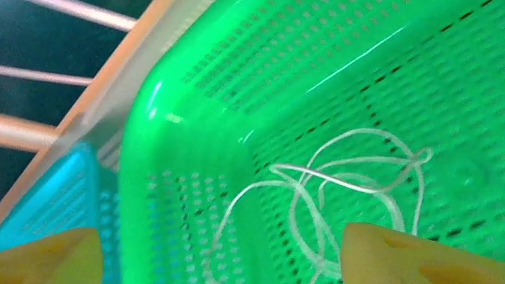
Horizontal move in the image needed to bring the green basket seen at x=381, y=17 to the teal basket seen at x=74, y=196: left.
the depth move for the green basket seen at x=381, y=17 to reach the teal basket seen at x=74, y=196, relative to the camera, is farther
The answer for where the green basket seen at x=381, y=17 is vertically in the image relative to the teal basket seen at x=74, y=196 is up.
